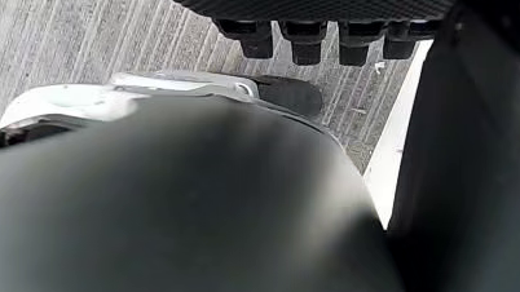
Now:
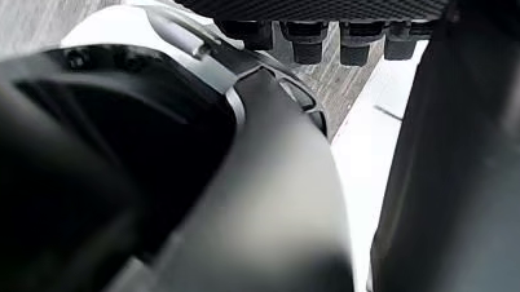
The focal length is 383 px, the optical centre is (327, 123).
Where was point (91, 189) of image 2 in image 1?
out of view
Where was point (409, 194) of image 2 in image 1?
on the gripper
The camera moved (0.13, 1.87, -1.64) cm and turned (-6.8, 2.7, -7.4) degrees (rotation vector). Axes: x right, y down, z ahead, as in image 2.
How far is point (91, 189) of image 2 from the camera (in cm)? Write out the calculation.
Match in image 1: out of view, so can't triangulate
Depth by eye ≈ 6.0 cm
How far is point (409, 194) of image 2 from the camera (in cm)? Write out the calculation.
Match in image 1: it moves with the camera, so can't triangulate
Depth by eye ≈ 6.3 cm
